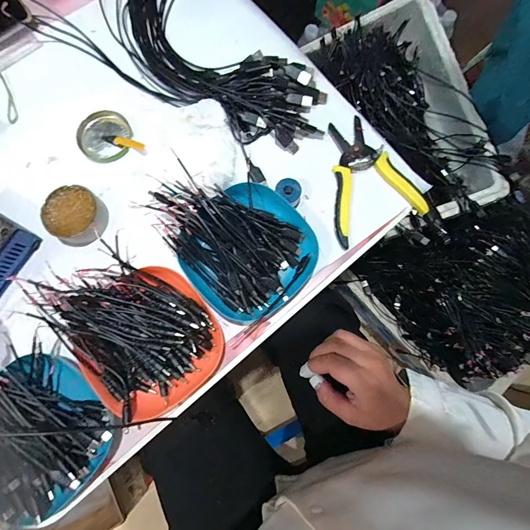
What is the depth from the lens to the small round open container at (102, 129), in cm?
40.5
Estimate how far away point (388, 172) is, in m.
0.388
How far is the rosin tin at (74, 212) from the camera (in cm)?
37.4
